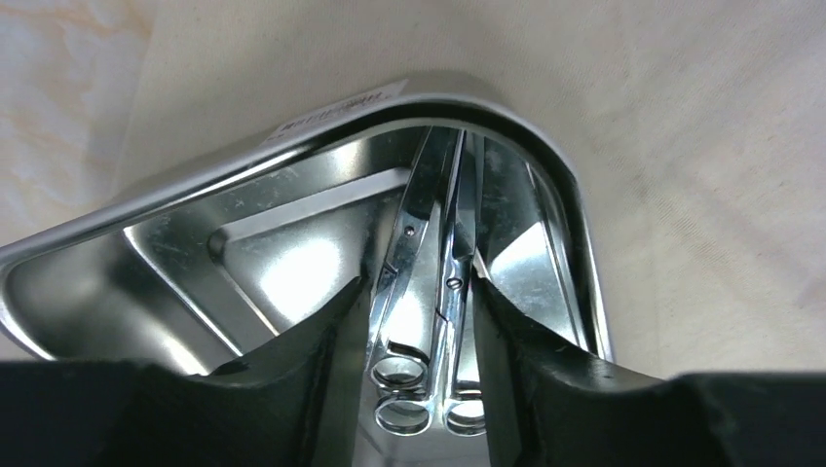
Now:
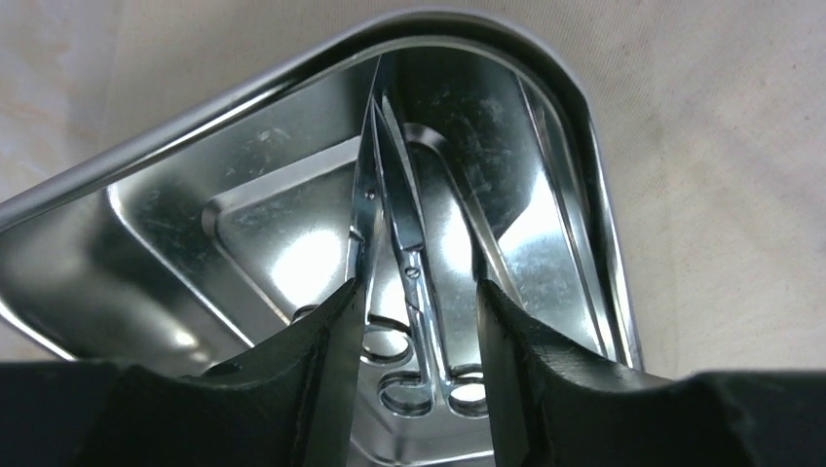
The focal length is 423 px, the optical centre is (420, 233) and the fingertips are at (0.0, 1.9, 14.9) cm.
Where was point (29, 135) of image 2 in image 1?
[48, 162]
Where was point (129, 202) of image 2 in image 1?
[140, 227]
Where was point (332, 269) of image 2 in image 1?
[328, 287]
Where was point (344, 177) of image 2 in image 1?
[348, 213]
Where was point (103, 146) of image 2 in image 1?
[120, 177]
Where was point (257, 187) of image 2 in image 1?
[265, 219]
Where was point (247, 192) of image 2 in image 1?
[255, 223]
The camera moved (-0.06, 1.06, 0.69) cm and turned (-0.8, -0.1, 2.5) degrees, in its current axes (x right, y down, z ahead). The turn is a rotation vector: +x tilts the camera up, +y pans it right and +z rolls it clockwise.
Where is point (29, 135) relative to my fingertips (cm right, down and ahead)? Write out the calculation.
Same point in image 1: (48, 162)
Lens distortion: small
Without the rotation = (48, 162) rotated by (0.8, 0.1, -2.5) degrees = (46, 172)
Disparity in y = 172 - 135 = 37 px
Pixels from centre = 172 - 233 = -61 px
Depth = (focal length * move down - pixels from centre * move ahead) / disparity = (423 * 1.06 - (-61) * 0.69) / 37 = (448.38 - (-42.09)) / 37 = 490.47 / 37 = 13.3 cm
Right of the camera: about -12.5 cm
Down from the camera: about -3.1 cm
Offset = (right, down, depth) - fingertips = (-12.5, -3.1, 13.3) - (0.0, 1.9, 14.9) = (-12.5, -5.0, -1.6) cm
Between the fingers? no
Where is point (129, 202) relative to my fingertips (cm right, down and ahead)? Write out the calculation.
Same point in image 1: (140, 227)
Lens distortion: small
Without the rotation = (140, 227) rotated by (0.8, 0.1, -2.5) degrees = (141, 233)
Disparity in y = 233 - 202 = 31 px
Pixels from centre = 233 - 233 = 0 px
Depth = (focal length * move down - pixels from centre * move ahead) / disparity = (423 * 1.06 - 0 * 0.69) / 31 = (448.38 - 0) / 31 = 448.38 / 31 = 14.5 cm
Right of the camera = (x - centre x) * depth / focal length = (129 - 420) * 14.5 / 423 = -10.0 cm
Down from the camera = (y - centre y) * depth / focal length = (202 - 233) * 14.5 / 423 = -1.1 cm
Offset = (right, down, depth) - fingertips = (-10.0, -1.1, 14.5) - (0.0, 1.9, 14.9) = (-10.0, -3.0, -0.4) cm
Between the fingers? no
